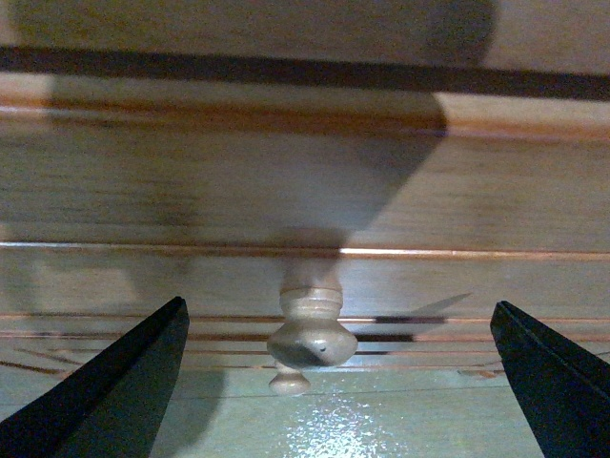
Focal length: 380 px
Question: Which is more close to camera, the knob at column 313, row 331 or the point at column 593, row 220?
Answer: the point at column 593, row 220

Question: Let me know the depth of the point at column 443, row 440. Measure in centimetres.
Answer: roughly 37.2 centimetres

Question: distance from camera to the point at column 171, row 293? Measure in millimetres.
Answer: roughly 105 millimetres

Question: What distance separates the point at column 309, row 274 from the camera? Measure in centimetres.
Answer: roughly 9.4 centimetres

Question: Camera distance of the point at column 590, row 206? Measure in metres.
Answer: roughly 0.067 metres

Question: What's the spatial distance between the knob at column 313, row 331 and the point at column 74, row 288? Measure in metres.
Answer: roughly 0.066 metres

